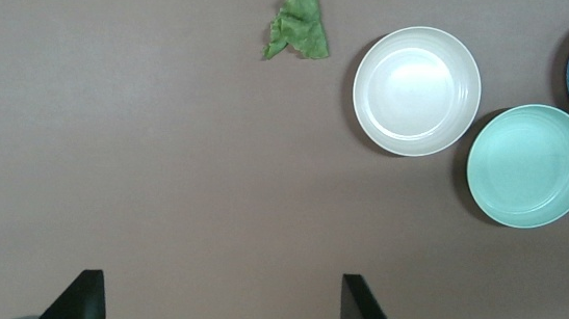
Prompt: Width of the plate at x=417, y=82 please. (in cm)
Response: 19.6 cm

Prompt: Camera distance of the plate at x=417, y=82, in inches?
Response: 24.7 in

